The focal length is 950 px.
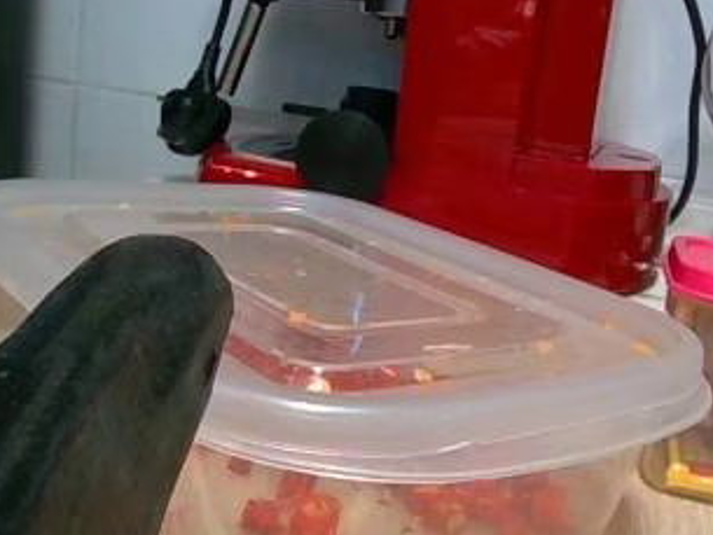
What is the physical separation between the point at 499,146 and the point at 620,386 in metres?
0.310

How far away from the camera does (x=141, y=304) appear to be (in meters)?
0.083

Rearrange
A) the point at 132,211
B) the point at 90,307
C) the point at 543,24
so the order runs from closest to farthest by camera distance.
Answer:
the point at 90,307 → the point at 132,211 → the point at 543,24

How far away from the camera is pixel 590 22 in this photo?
47.5 centimetres

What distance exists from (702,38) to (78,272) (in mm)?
511

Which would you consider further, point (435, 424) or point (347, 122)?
point (347, 122)

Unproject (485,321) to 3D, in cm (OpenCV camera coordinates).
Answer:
(3.4, 1.4, 24.4)

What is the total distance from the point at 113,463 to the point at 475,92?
1.370ft

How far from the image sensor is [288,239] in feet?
1.007

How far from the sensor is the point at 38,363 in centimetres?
7.1

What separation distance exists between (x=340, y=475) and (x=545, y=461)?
35mm

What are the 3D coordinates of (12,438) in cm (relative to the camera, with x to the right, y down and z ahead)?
(-2.2, 1.1, 6.4)

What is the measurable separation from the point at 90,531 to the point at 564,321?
175mm

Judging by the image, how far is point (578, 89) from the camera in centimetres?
48.1

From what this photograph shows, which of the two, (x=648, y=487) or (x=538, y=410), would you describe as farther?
(x=648, y=487)

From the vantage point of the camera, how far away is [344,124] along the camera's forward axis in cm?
47.8

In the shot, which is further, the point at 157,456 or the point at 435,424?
the point at 435,424

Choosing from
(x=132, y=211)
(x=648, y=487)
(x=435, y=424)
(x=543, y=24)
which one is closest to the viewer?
(x=435, y=424)

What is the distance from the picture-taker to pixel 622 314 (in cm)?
22.6

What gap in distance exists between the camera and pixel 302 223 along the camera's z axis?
31.4cm

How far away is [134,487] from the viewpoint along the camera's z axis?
0.261ft

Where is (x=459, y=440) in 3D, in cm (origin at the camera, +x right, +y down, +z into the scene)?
(1.7, 2.7, 15.0)

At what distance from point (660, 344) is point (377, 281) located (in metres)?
0.096
